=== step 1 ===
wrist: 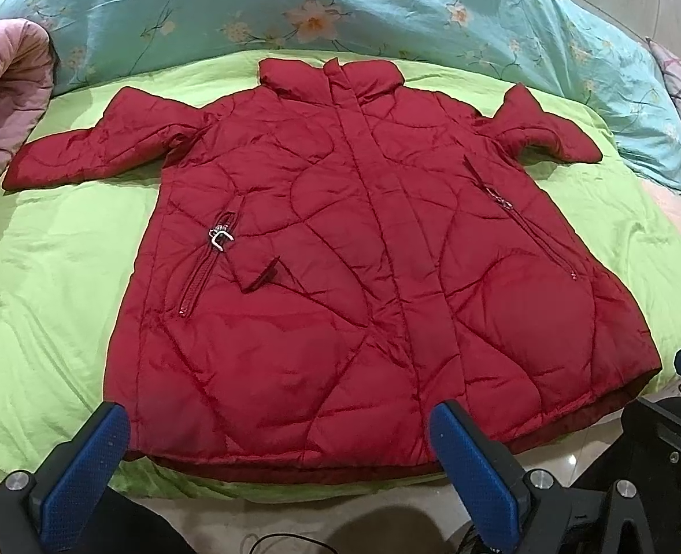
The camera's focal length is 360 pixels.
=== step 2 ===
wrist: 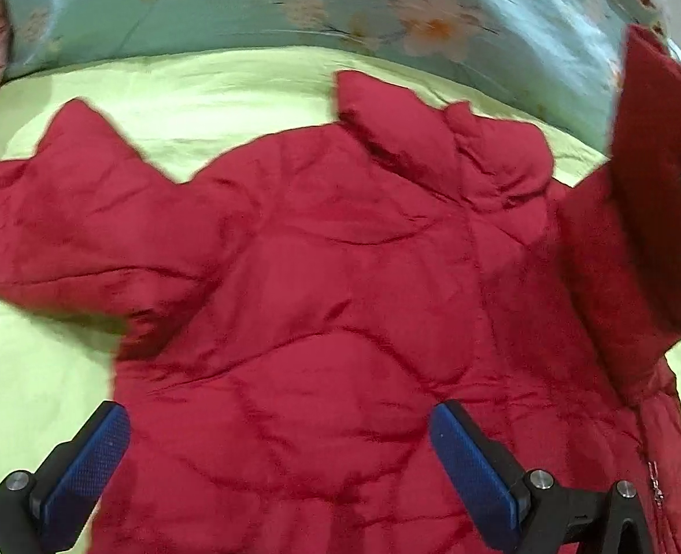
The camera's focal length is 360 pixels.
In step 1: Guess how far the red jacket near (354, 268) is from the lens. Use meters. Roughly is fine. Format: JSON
{"answer_m": 0.32}
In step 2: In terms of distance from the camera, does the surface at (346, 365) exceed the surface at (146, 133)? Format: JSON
{"answer": false}
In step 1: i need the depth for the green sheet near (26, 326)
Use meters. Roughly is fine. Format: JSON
{"answer_m": 0.26}
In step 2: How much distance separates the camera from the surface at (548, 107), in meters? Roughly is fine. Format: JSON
{"answer_m": 0.40}
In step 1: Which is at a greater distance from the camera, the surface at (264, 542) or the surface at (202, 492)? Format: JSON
{"answer": "surface at (264, 542)"}
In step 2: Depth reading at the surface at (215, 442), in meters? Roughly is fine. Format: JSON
{"answer_m": 0.14}
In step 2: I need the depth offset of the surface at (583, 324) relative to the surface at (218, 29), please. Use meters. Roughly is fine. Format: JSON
{"answer_m": -0.07}
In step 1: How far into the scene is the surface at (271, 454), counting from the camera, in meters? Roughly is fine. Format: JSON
{"answer_m": 0.22}
